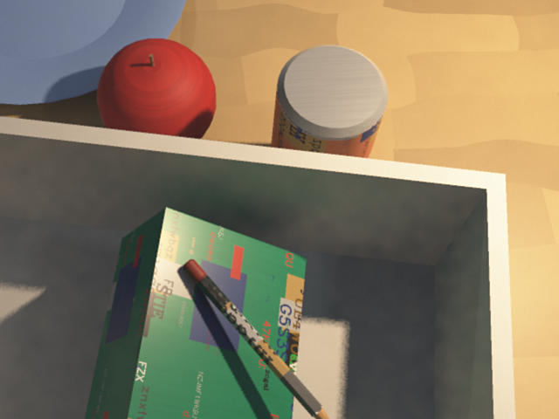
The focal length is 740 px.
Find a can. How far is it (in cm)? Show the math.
Location: (329, 102)
Edge pixels: (276, 93), (386, 105)
Span in the image = sqrt((386 - 276)^2 + (105 - 93)^2) = 111 px
Actual span ≈ 6.4 cm
Distance from the camera = focal length * actual span / span in the image = 740 * 6.4 / 111 = 42.7 cm
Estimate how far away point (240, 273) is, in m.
0.427
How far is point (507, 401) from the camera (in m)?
0.362
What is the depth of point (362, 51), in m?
0.599
